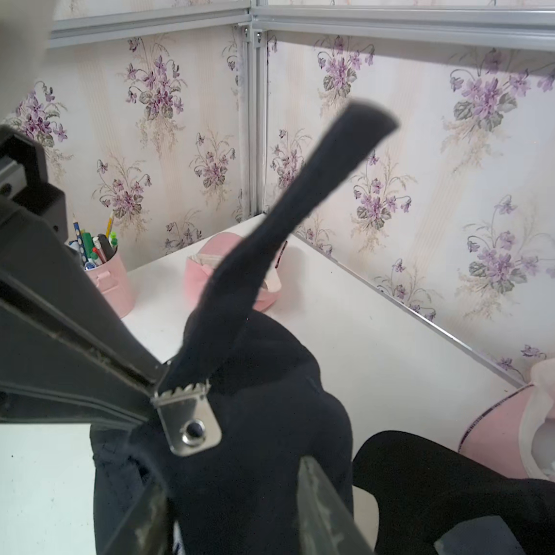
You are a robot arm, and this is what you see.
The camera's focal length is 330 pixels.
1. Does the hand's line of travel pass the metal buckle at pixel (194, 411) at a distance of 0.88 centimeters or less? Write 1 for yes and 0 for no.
0
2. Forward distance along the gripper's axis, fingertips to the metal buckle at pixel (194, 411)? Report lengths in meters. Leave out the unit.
0.008
